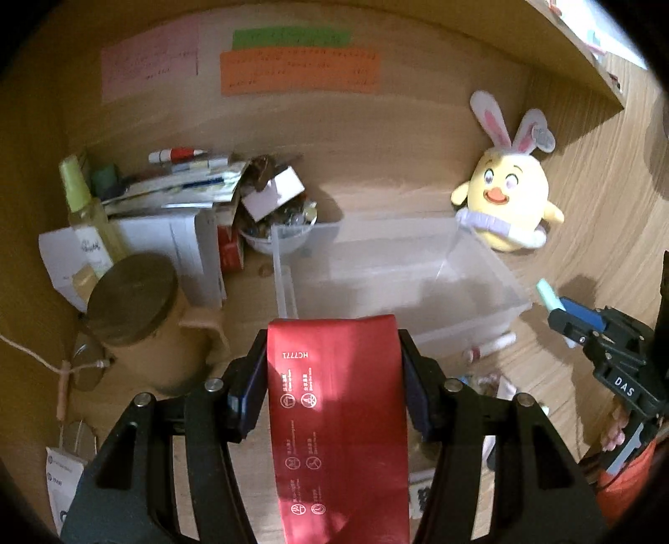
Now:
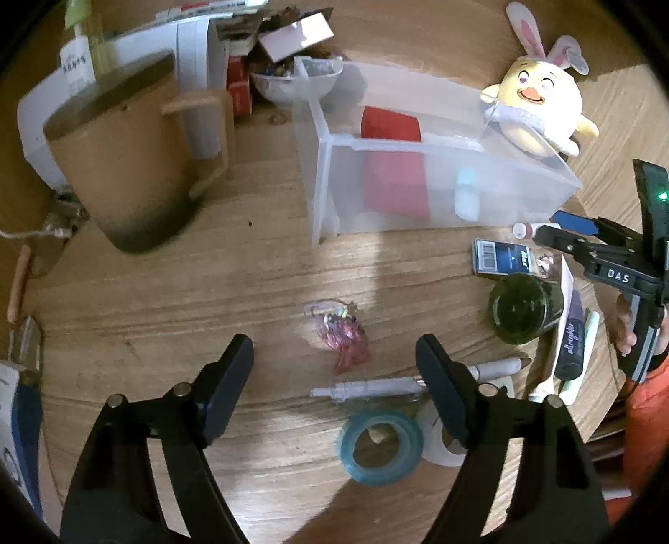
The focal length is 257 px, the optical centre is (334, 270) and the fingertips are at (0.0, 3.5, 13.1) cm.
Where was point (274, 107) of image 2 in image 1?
[262, 257]
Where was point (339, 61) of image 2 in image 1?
[312, 209]
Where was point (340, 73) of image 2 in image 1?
[314, 224]
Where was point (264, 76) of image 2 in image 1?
[249, 236]
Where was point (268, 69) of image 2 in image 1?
[252, 227]
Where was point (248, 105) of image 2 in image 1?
[240, 261]
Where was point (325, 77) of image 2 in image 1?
[299, 235]
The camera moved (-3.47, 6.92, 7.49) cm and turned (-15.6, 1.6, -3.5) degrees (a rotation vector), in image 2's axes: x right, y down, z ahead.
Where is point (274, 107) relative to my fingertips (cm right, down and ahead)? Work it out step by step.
In image 1: (262, 257)
Lens distortion: too large to triangulate
Estimated depth ≈ 25.1 cm
Right of the camera ≈ -7.0 cm
Down from the camera ≈ -19.0 cm
From the fingertips = (right, down, depth) - fingertips = (-7.0, -19.0, 25.1) - (0.0, 3.5, 13.1) = (-7.0, -22.5, 12.0) cm
Would closing now pinch that exact spot? no
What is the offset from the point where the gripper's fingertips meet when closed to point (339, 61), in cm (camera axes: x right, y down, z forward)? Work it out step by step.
In image 1: (312, 209)
Lens distortion: too large to triangulate
Estimated depth ≈ 18.0 cm
Right of the camera ≈ 0.5 cm
Down from the camera ≈ -19.3 cm
From the fingertips = (right, down, depth) - fingertips = (0.5, -19.3, 18.0) - (0.0, 3.5, 13.1) = (0.5, -22.8, 4.9) cm
Would closing now pinch that exact spot? no
